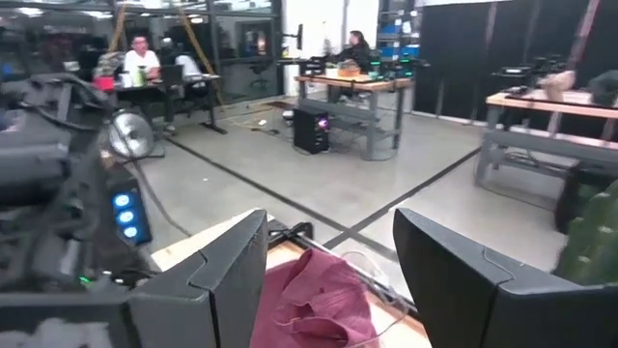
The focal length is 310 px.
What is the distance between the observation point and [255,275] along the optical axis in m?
0.085

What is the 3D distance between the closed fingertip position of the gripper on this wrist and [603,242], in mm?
312

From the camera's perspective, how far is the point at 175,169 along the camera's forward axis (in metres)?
3.409

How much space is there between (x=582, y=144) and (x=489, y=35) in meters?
2.459

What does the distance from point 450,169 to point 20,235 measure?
3521 mm

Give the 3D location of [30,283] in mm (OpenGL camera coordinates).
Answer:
(-219, -88, -245)

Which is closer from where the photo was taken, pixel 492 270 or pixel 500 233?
pixel 492 270

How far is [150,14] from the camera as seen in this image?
4408 mm

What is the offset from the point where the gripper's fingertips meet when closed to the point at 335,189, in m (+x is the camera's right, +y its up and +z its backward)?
(0.250, -0.144, -2.845)

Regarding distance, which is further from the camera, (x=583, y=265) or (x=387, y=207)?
(x=387, y=207)

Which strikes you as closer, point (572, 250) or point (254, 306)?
point (254, 306)

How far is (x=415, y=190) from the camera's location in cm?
288.5

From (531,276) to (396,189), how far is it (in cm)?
297.5

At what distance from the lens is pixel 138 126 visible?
3475 millimetres

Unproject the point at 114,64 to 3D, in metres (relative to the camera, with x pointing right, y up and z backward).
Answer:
(-2.386, 1.335, -3.828)

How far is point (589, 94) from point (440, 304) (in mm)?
3212

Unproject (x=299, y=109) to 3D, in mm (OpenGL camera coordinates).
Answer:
(-100, 785, -3921)

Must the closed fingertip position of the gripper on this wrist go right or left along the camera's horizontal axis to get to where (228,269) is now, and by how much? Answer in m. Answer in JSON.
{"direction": "left", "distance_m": 0.027}

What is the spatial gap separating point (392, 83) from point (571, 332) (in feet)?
11.690

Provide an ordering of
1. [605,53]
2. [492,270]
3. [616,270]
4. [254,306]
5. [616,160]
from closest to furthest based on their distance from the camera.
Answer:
[492,270] < [254,306] < [616,270] < [616,160] < [605,53]

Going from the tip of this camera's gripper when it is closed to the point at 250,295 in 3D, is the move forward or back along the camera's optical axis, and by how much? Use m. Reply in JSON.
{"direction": "back", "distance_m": 0.028}

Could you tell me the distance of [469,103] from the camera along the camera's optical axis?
4572 millimetres

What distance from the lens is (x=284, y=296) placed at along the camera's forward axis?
1.747ft

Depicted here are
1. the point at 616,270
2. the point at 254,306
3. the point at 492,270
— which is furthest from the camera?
the point at 616,270

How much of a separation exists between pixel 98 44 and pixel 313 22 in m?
3.113

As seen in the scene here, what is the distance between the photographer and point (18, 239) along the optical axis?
0.249 meters

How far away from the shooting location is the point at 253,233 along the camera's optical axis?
0.275 ft
